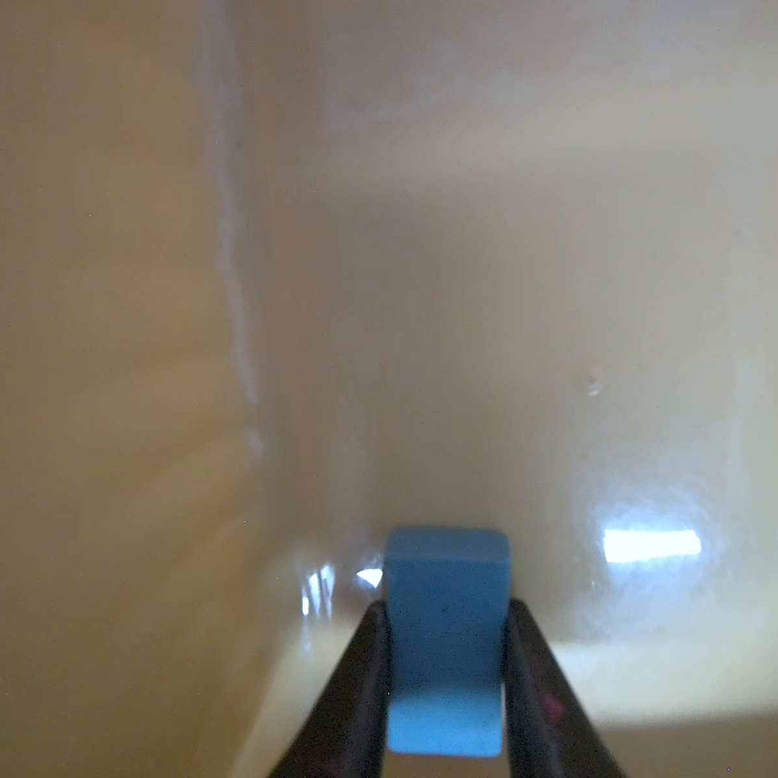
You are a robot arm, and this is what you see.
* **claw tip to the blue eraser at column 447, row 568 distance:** 1.9 centimetres
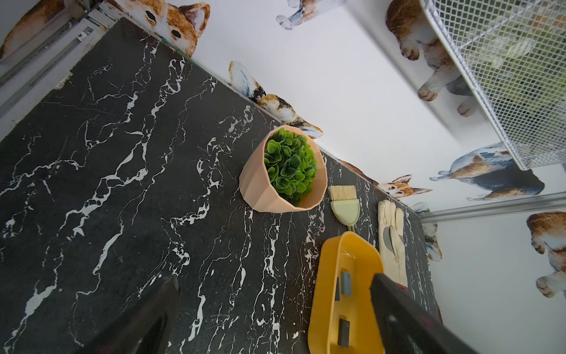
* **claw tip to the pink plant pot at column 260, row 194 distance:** 21.9 centimetres
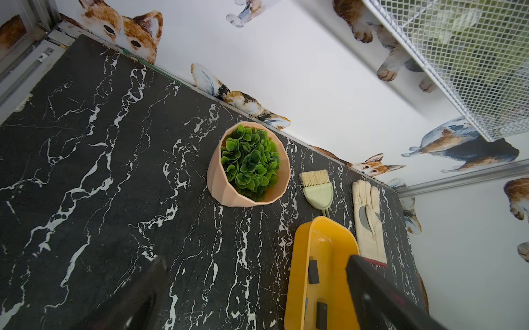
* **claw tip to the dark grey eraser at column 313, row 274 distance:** 38.8 centimetres
